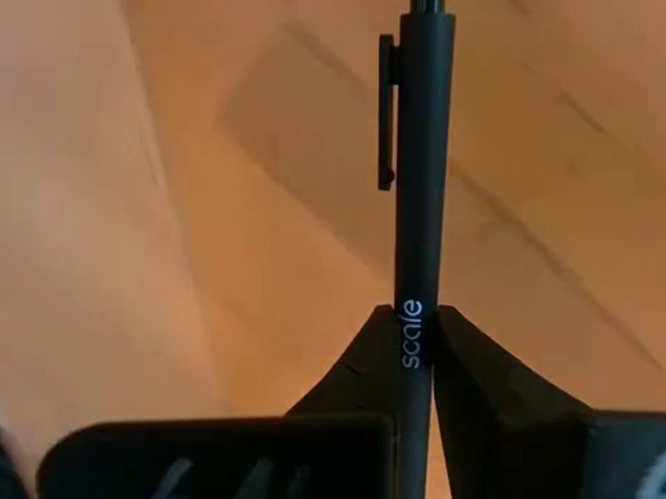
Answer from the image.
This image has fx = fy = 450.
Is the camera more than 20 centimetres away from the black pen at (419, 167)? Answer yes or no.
no

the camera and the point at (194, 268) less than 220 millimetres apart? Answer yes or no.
yes

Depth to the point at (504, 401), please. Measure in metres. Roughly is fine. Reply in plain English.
From the lens, the point at (504, 401) is about 0.06 metres away.

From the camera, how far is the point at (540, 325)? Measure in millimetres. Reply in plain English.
The point at (540, 325) sits 138 millimetres from the camera.

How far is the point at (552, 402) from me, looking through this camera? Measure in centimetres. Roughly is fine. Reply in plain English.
In this image, the depth of the point at (552, 402) is roughly 6 centimetres.

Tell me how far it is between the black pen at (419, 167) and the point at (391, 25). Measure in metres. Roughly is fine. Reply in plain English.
distance from the black pen at (419, 167) to the point at (391, 25) is roughly 0.05 metres

